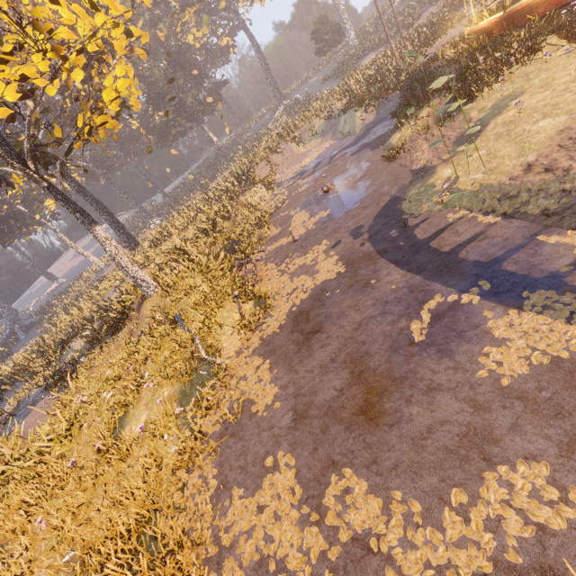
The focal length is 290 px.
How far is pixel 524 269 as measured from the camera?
487cm

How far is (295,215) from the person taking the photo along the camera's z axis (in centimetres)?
1434

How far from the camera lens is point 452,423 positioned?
12.5 feet

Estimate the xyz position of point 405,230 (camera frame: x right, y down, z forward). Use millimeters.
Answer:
(3176, -1546, 7789)

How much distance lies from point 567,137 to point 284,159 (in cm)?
2254

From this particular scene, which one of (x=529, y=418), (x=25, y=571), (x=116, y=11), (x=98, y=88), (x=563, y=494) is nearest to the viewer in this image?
(x=563, y=494)

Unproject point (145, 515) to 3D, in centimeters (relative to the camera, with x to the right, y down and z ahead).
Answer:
(-261, 415, 527)

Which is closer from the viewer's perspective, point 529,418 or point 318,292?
point 529,418

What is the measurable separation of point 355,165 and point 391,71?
10186 millimetres

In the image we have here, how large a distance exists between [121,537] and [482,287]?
811 cm

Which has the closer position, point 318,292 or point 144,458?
point 144,458

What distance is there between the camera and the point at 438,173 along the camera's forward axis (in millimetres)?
8797

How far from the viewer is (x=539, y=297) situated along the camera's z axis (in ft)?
14.3

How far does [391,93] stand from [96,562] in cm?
2555

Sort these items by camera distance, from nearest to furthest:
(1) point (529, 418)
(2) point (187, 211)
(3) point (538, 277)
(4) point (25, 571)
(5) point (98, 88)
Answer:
(1) point (529, 418)
(3) point (538, 277)
(4) point (25, 571)
(5) point (98, 88)
(2) point (187, 211)

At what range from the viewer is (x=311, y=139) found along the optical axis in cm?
2531

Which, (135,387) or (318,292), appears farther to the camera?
(135,387)

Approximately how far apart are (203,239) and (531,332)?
1490cm

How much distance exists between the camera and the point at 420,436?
3.92 m

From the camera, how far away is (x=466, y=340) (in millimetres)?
4539

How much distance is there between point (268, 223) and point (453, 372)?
1287cm

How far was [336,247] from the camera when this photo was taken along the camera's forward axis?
30.9 ft

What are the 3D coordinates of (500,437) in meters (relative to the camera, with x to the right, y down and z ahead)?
(2.53, 1.78, 3.42)
